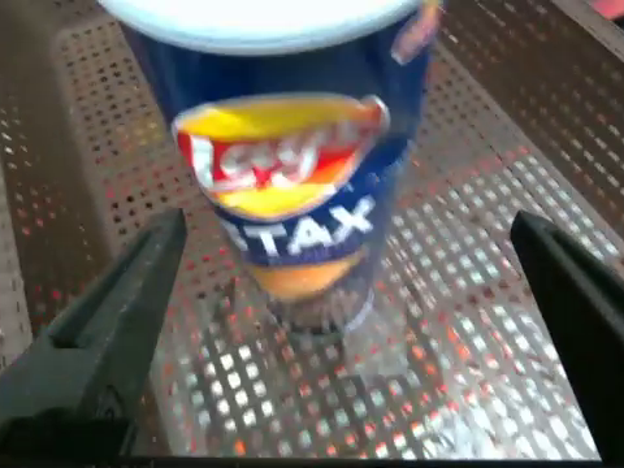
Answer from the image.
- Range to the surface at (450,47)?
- From the lens, the surface at (450,47) is about 32.4 cm away.
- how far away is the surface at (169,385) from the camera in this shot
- The depth of the surface at (169,385) is 24.5 cm.
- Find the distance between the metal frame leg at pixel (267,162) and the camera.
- This image doesn't seem to have a metal frame leg in it.
